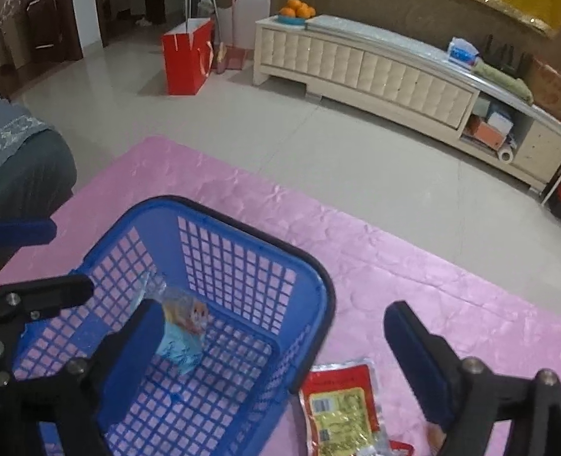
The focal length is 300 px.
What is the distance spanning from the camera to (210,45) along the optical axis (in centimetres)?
141.8

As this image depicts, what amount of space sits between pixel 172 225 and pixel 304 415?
20.7 cm

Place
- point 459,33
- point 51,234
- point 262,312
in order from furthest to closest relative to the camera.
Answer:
point 459,33 > point 262,312 > point 51,234

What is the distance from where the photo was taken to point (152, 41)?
2.054 metres

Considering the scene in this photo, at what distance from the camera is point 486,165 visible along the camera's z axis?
1236mm

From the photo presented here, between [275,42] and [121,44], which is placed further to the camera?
[121,44]

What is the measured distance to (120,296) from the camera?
0.234 metres

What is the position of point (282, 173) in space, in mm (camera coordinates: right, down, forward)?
(8, -196, 1073)

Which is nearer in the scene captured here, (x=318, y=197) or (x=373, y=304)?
(x=373, y=304)

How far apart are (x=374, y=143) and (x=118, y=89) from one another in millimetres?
1457

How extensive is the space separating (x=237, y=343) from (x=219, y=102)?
1.336 metres

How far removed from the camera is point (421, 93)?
3.768ft

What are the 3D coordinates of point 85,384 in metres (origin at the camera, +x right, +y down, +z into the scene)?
(-0.053, 0.044, 0.062)

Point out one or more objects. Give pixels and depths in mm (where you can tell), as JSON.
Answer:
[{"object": "red-and-yellow packet", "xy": [342, 418], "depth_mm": 236}, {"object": "light-blue snack packet", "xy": [180, 337], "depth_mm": 235}, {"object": "blue plastic basket", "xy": [220, 221], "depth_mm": 221}, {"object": "lace cover", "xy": [0, 161]}]

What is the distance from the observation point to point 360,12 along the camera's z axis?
127.1cm

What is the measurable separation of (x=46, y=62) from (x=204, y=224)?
3261 millimetres

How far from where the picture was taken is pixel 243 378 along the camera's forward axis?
0.852 ft

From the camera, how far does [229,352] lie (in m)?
0.275
